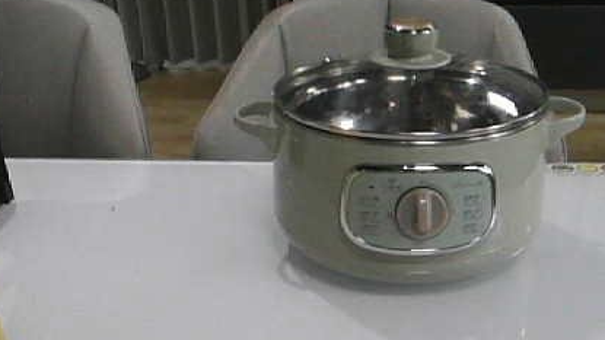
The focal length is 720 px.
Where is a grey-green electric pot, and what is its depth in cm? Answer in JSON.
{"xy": [408, 148], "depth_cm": 52.5}
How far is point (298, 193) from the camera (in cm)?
58.7
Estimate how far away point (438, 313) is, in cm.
57.1
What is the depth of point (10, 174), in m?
0.817
